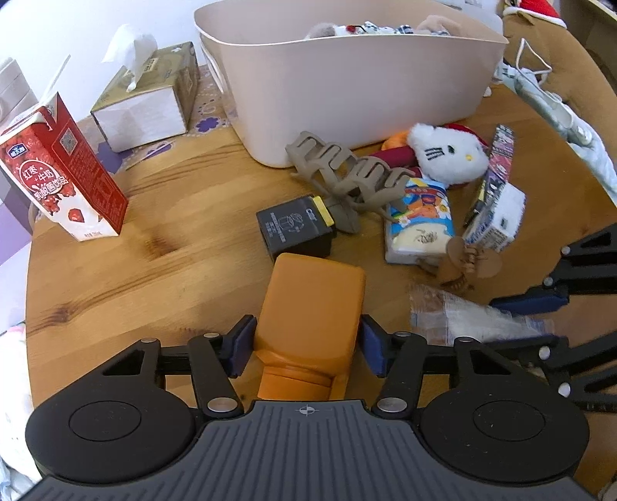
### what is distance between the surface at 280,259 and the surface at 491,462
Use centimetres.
11.7 cm.

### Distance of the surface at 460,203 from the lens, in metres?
0.195 m.

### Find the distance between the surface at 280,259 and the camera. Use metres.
0.136 m.

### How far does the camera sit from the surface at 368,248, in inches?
7.1 in.

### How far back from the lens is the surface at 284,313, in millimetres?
122 mm.

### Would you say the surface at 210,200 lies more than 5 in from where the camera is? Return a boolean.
True

